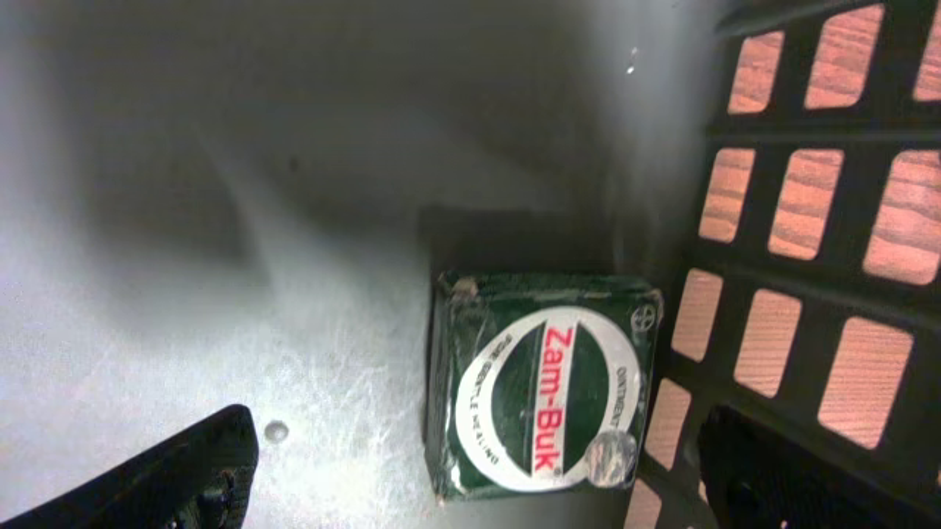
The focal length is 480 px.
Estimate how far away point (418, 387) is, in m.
0.149
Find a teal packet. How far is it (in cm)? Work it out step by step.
Pixel: (540, 366)
Opposite edges: (540, 491), (546, 275)
Apparent size = √((546 - 540)² + (491 - 275)²) = 216 px
Actual size ≈ 6.3 cm
Distance from the camera = focal length · actual size / apparent size = 480 · 6.3 / 216 = 14.0 cm
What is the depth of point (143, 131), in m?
0.117
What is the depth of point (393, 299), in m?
0.142
